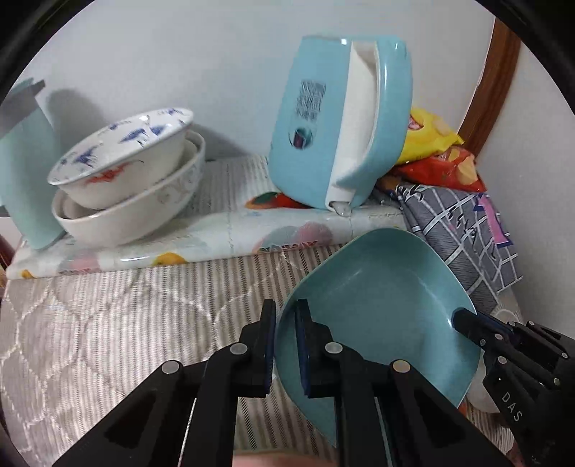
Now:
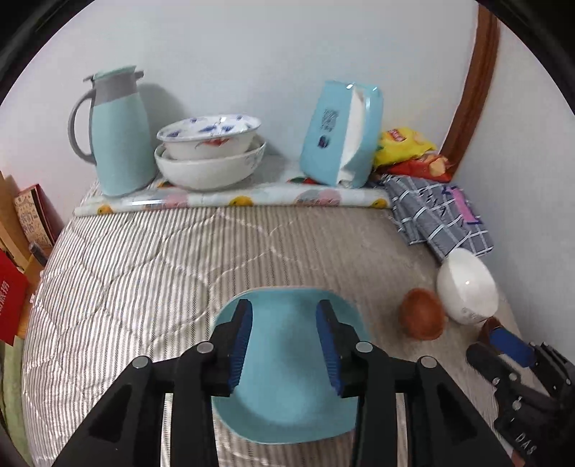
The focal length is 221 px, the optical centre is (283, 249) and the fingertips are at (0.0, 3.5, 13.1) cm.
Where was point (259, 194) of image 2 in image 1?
[193, 247]
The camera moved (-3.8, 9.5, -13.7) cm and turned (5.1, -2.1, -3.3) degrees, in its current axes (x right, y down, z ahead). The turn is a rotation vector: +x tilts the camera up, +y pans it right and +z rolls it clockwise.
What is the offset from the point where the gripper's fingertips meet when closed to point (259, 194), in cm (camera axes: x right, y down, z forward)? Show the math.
Same point in image 1: (193, 247)
Lens distortion: small
Corrected for the turn = (193, 247) rotated by (-5.1, 2.1, 3.3) degrees = (202, 262)
Shift in y = 262 - 194 = 68 px
Pixels from centre = 262 - 249 = 13 px
Depth = (focal length · move down - pixels from centre · move ahead) / shift = (221 · 9.5 - 13 · (-13.7)) / 68 = (2099.5 - (-178.1)) / 68 = 2277.6 / 68 = 33.5 cm
Right of the camera ≈ -3.8 cm
Down from the camera ≈ -8.6 cm
Offset = (right, down, depth) - fingertips = (-3.8, -8.6, 33.5) - (0.0, 3.5, 13.1) = (-3.8, -12.1, 20.4) cm
Would closing now pinch that exact spot? no
